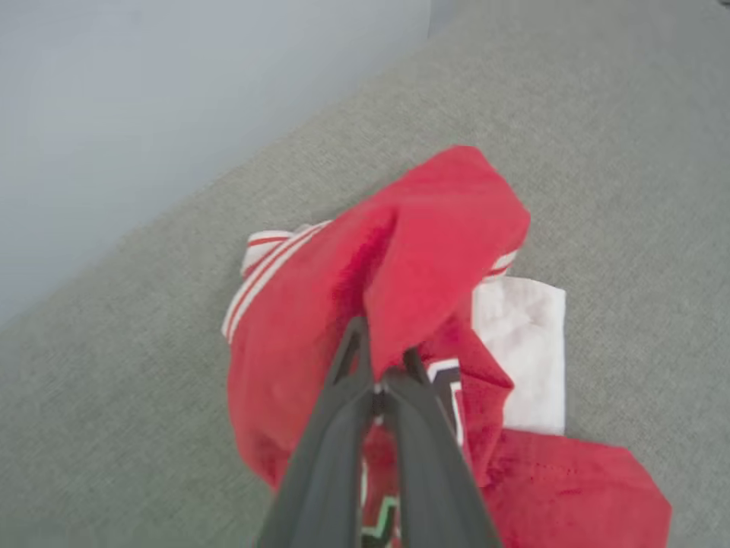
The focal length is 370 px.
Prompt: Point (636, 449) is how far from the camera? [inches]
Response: Maybe 7.2in.

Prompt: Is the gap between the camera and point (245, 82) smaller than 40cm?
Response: Yes

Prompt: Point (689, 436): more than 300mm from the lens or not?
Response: No

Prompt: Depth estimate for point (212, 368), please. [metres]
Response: 0.191m, roughly.

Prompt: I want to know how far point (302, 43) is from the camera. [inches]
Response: Looks like 11.8in.

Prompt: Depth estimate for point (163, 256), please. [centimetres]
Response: Estimated at 21.8cm.

